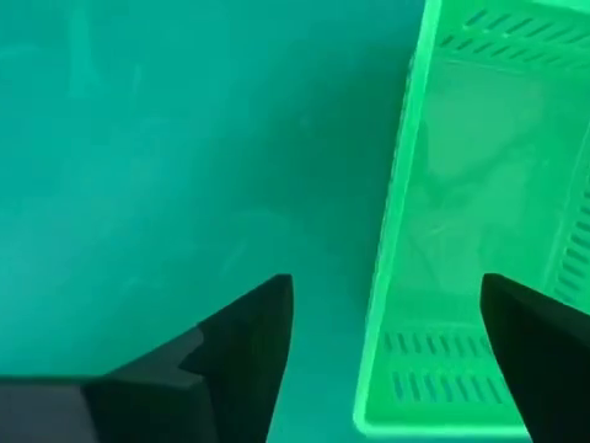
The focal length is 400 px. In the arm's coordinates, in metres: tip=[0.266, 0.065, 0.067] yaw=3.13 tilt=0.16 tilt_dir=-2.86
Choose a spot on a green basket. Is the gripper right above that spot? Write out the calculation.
Green basket: at (566, 165)
Spot straight below the gripper: (375, 273)
Error right in the picture ~ 0.100 m
Error up in the picture ~ 0.022 m
Picture right, in the arm's axes = (cos(yaw), sin(yaw)) = (cos(3.13), sin(3.13)) = (-1.000, 0.012)
Picture up, in the arm's axes = (-sin(yaw), cos(yaw)) = (-0.012, -1.000)
Move = error right * picture right + error up * picture up = 0.100 * (-1.000, 0.012) + 0.022 * (-0.012, -1.000) = (-0.100, -0.021) m
New position = tip + move = (0.266, 0.065) + (-0.100, -0.021) = (0.166, 0.044) m
Distance to move = sqrt((-0.100)**2 + (-0.021)**2) = 0.102 m
Lined up (within 0.02 m)? 0.102 >= 0.02, so no
